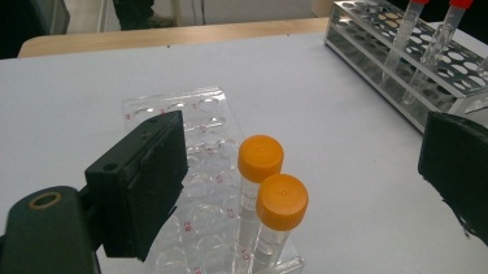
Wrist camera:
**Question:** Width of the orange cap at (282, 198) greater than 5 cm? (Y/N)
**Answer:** N

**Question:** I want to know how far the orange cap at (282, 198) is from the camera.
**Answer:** 11.3 cm

